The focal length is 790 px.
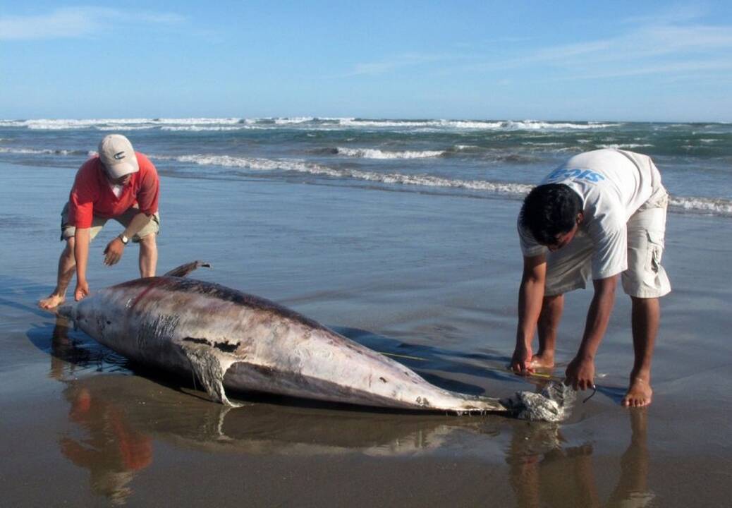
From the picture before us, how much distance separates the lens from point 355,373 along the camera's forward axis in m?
4.00

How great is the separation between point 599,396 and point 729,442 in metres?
0.74

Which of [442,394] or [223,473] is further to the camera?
[442,394]

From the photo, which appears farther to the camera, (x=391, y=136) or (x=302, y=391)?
(x=391, y=136)

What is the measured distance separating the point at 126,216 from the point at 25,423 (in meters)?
2.81

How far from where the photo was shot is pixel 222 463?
337cm

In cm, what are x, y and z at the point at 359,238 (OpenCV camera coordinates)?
(-8, -17, 913)

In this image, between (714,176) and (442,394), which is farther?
(714,176)

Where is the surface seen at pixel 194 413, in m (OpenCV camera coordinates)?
(-0.86, 0.81, 3.99)

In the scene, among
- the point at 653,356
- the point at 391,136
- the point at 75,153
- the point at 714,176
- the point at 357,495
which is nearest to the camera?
the point at 357,495

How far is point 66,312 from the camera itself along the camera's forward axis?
5.30 meters

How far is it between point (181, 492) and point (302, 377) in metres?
1.08

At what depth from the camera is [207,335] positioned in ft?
14.0

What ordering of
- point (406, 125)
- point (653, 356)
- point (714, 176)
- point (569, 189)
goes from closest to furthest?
point (569, 189)
point (653, 356)
point (714, 176)
point (406, 125)

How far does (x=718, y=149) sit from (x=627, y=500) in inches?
949

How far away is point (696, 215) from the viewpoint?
1107 centimetres

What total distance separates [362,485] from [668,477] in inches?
49.7

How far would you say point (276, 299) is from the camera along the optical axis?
6.17 metres

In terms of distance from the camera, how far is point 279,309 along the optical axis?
4.35 m

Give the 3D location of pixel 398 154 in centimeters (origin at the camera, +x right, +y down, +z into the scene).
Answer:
(104, -320, 2559)

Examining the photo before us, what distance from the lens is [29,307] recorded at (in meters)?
6.00

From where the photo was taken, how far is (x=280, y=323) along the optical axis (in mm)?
4230

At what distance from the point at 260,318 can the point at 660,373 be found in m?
2.31
